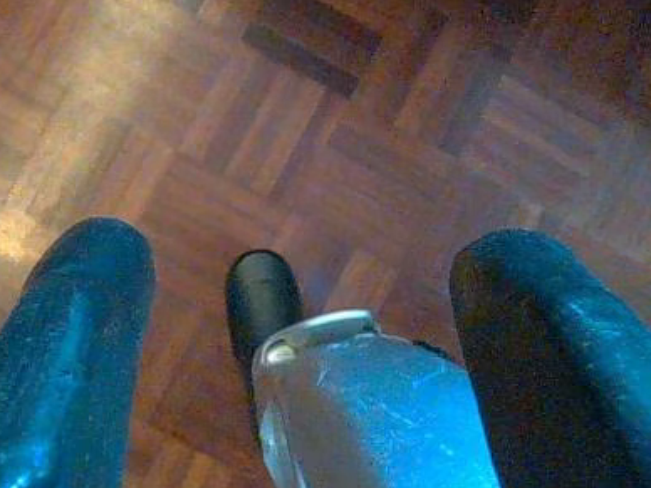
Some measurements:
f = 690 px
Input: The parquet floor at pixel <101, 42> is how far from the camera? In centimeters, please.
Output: 63.3
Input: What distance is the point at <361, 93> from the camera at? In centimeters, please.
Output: 67.8
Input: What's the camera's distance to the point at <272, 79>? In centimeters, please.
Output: 66.3
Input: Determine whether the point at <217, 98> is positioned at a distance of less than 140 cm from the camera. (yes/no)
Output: Yes.
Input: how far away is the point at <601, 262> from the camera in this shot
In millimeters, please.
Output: 726
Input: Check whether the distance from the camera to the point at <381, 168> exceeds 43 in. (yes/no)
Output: No.
